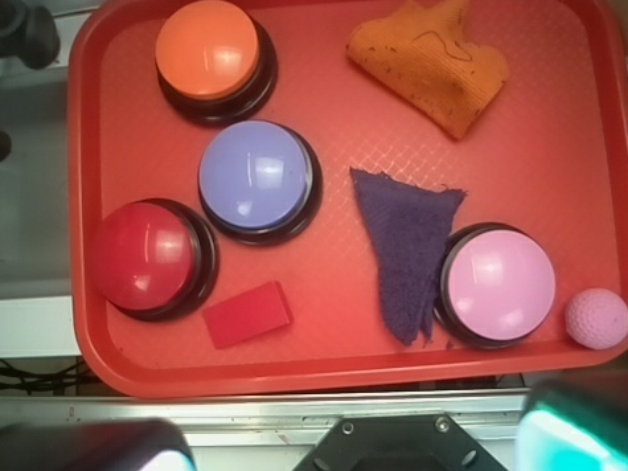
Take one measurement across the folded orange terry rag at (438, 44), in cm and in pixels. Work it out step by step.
Actual size: about 8.3 cm
Opposite edges: (399, 96), (470, 2)
Size in the image = sqrt((470 - 399)^2 + (96 - 2)^2) = 118 px
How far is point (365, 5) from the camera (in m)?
0.329
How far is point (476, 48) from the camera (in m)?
0.293
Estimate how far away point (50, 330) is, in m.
0.318
